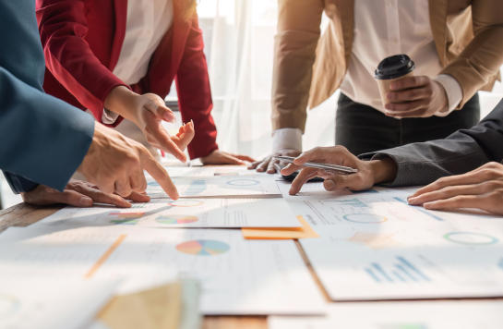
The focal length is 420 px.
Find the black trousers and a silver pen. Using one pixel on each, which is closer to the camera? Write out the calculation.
Black trousers: pixel (394, 130), depth ~ 97.1 cm
Silver pen: pixel (321, 165), depth ~ 59.8 cm
Comparison: 59.8 < 97.1
Closer: silver pen
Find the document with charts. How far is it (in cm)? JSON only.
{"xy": [181, 214], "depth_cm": 50.5}
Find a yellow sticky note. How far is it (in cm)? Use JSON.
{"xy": [281, 232], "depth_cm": 44.6}
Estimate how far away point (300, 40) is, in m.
0.96
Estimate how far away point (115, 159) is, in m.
0.48
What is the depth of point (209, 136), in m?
1.01
